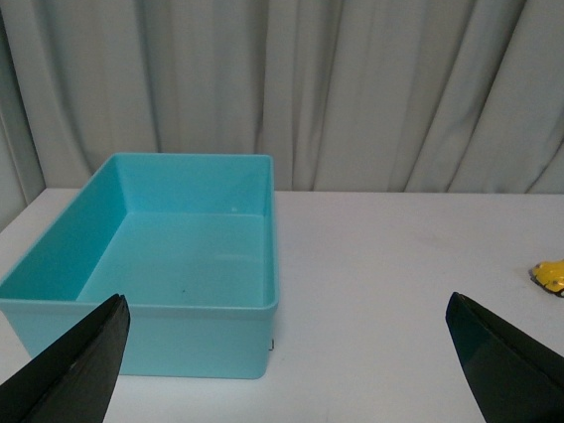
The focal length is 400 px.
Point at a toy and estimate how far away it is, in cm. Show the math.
Pixel: (550, 273)
Edge pixels: (546, 261), (546, 290)
Apparent span = 290 - 261 = 29 px
Actual span: about 3.8 cm
Depth = focal length * actual span / apparent span = 400 * 3.8 / 29 = 52.4 cm
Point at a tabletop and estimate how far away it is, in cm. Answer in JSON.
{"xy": [374, 298], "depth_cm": 47.4}
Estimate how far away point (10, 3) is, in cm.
52.7
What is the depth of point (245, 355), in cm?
34.4
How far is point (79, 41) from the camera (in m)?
0.557
